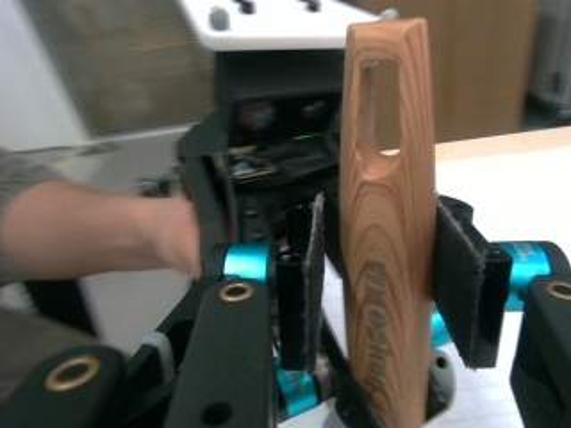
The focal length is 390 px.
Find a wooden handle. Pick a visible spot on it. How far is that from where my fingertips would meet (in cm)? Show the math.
Where the fingertips would meet: pixel (366, 236), depth ~ 11.2 cm
Wooden handle: pixel (386, 182), depth ~ 7.8 cm
Ahead = object depth - fingertip depth = 7.8 - 11.2 = -3.4 cm
Right of the fingertips ~ 0.1 cm
Down from the fingertips ~ -1.3 cm
Straight-line distance = sqrt(ahead**2 + right**2 + down**2) = sqrt((-3.4)**2 + 0.1**2 + (-1.3)**2) = 3.6 cm
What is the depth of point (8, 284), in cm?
32.1
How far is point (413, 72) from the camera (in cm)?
7.2
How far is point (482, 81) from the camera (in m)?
1.785
